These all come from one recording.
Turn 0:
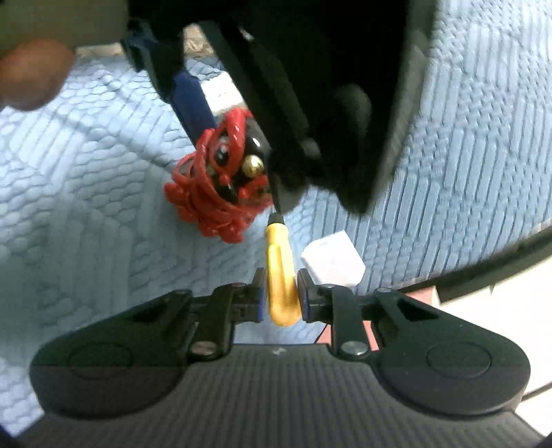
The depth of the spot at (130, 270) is 14.1 centimetres.
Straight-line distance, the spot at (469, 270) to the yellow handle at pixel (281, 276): 24.3 centimetres.
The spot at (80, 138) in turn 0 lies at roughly 13.6 centimetres from the camera.
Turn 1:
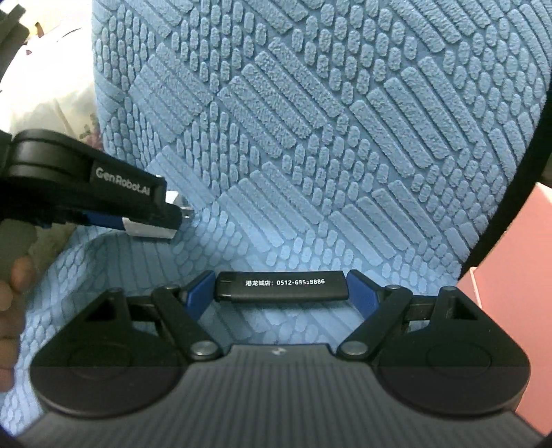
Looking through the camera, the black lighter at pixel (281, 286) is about 12.5 centimetres away.
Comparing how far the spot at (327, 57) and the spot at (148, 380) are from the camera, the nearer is the spot at (148, 380).
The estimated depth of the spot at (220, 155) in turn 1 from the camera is 17.8 centimetres.
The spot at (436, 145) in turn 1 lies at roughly 12.5 centimetres from the camera.
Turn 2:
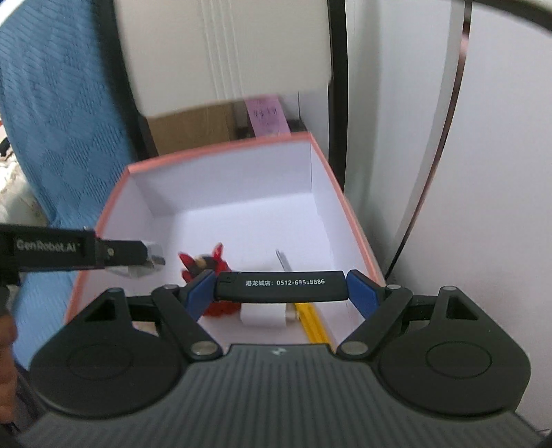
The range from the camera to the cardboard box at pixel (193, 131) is 78.6 centimetres.
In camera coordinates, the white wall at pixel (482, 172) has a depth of 19.2 centimetres.
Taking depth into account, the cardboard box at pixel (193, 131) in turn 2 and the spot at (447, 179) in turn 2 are 76.4 centimetres apart.
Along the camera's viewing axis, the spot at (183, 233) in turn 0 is 18.1 centimetres out.
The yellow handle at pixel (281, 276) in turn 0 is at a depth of 12.5 centimetres.
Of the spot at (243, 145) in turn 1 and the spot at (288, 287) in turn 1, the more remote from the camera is the spot at (243, 145) in turn 1.
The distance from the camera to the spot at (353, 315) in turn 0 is 7.1 centimetres.
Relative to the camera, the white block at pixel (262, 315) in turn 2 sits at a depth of 26.2 centimetres.
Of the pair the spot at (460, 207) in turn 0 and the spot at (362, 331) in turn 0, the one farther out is the spot at (460, 207) in turn 0.
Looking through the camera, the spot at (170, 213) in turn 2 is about 43.2 centimetres away.
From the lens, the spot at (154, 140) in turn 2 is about 36.9 centimetres away.
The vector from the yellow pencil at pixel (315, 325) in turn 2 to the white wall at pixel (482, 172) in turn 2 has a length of 24.2 centimetres.
